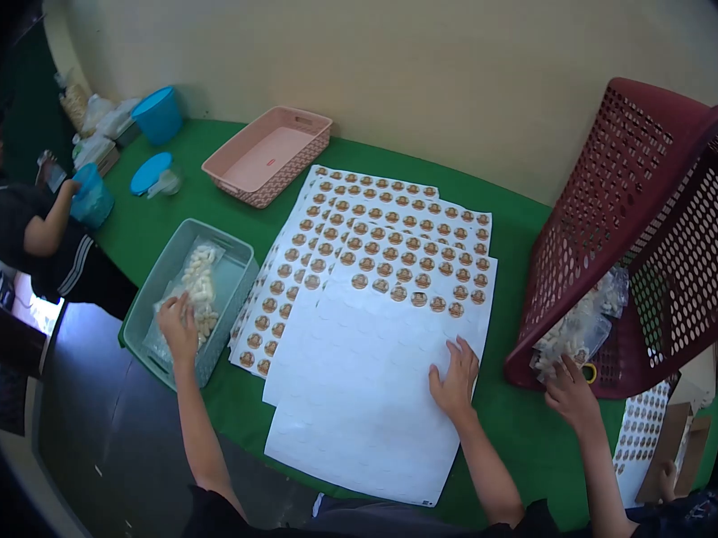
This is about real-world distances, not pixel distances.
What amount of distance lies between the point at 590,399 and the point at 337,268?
0.52m

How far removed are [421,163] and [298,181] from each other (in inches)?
13.10

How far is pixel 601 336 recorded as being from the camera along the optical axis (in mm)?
352

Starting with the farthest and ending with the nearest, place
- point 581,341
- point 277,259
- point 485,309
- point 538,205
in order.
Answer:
point 538,205, point 277,259, point 485,309, point 581,341

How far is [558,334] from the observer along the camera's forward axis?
40.5 cm

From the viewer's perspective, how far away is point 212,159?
1.996ft

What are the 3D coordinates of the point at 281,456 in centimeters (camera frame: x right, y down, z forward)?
(-14.2, 33.4, 39.4)

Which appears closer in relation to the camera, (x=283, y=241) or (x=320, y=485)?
(x=320, y=485)

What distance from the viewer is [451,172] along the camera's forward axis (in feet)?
2.21

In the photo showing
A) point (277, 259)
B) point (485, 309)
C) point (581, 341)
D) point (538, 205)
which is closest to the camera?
point (581, 341)

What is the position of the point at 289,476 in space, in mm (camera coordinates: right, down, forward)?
(-131, 372, 379)

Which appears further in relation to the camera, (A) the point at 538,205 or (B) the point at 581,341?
(A) the point at 538,205

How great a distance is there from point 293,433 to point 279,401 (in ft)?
0.21

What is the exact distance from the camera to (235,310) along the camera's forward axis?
500 millimetres

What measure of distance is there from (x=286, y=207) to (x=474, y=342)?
0.50 meters

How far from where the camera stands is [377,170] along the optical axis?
28.51 inches

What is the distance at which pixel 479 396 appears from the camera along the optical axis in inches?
16.41

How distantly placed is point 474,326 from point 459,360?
0.322ft

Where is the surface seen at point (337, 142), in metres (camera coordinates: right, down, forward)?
(-0.065, -0.359, 0.728)

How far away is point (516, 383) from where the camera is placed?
40.0 cm

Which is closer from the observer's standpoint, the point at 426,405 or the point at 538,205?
the point at 426,405

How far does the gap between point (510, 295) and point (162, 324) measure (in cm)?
65.2

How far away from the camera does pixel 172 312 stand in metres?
0.38
